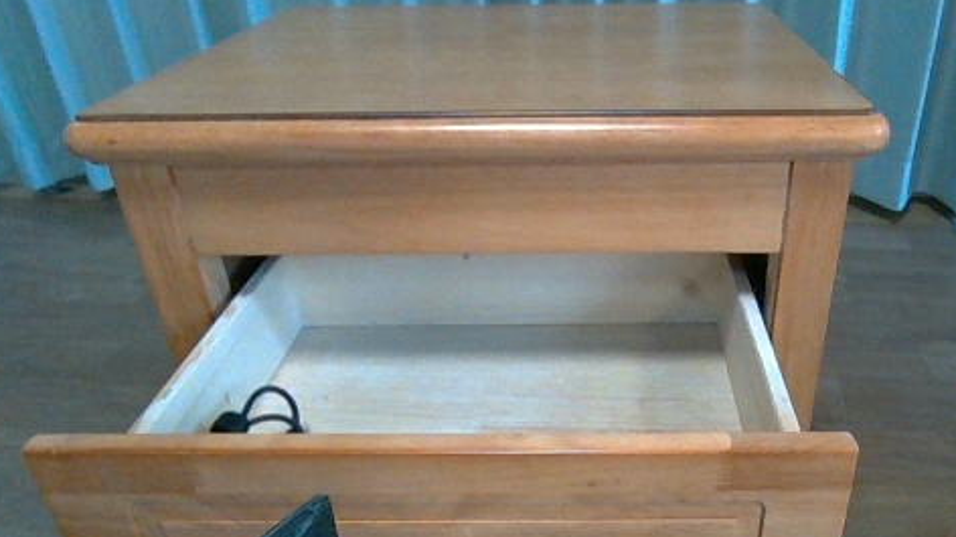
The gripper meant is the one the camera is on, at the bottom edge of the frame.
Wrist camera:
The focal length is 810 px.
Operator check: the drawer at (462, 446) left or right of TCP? left
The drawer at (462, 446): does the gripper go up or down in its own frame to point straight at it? down
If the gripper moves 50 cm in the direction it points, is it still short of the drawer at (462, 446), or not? no
